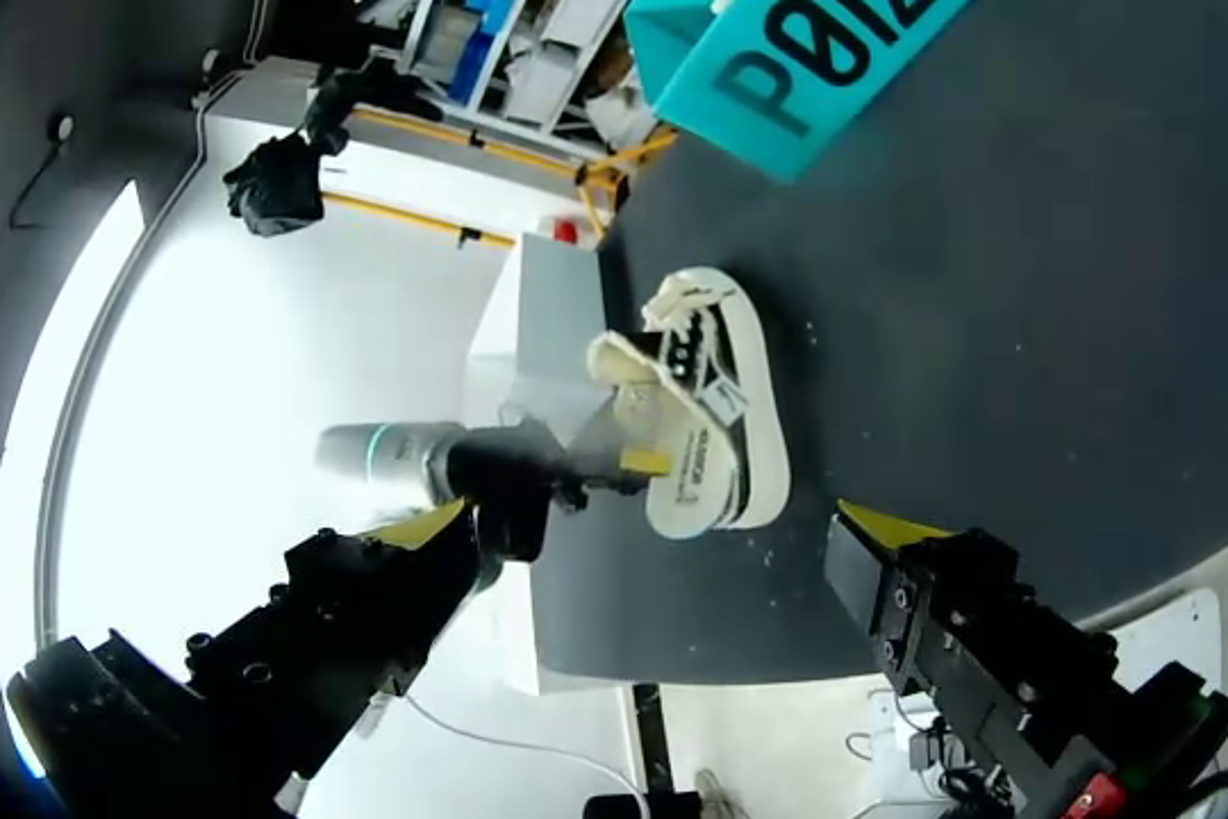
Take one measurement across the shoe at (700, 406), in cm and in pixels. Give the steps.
Physical span ≈ 12.4 cm
Endpoints: (632, 434), (769, 379)
Span in pixels = √((769 - 632)² + (434 - 379)²) = 148 px
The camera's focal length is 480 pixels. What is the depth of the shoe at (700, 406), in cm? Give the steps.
Distance = focal length · physical span / span in pixels = 480 · 12.4 / 148 = 40.2 cm
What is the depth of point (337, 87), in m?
1.545
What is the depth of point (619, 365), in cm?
40.3
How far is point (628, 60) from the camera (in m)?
2.194
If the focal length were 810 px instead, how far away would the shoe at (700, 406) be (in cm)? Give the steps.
Distance = focal length · physical span / span in pixels = 810 · 12.4 / 148 = 67.9 cm
